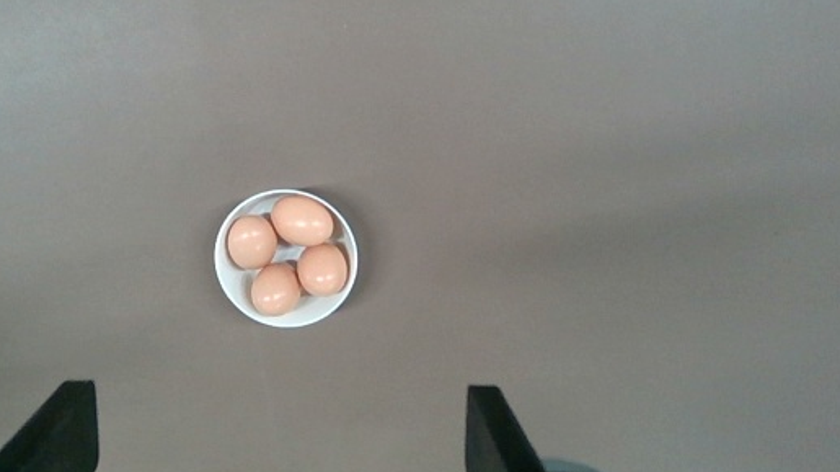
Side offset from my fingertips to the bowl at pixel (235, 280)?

left by 66 millimetres

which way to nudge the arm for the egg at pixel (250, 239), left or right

left

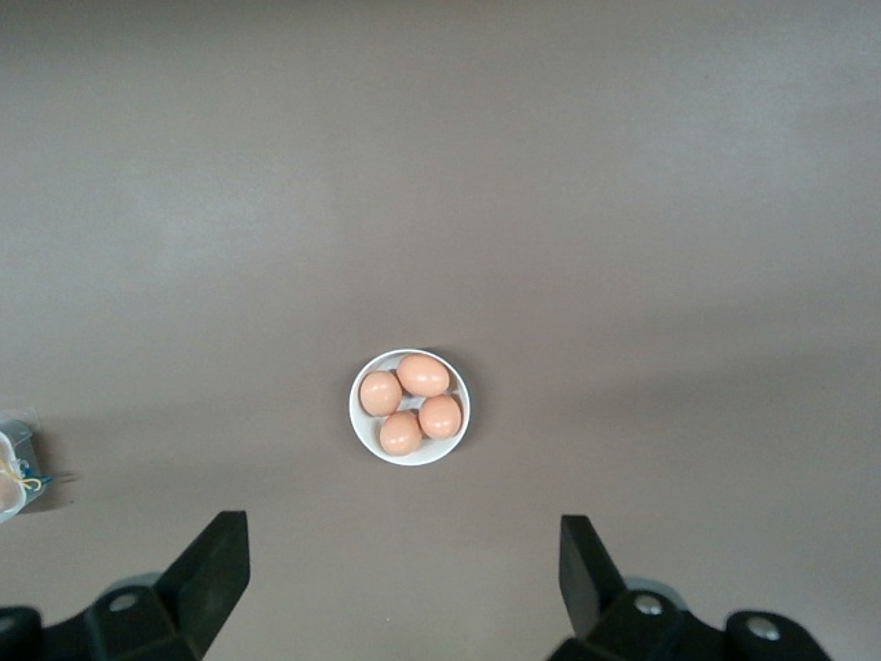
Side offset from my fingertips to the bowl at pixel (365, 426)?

left by 66 millimetres

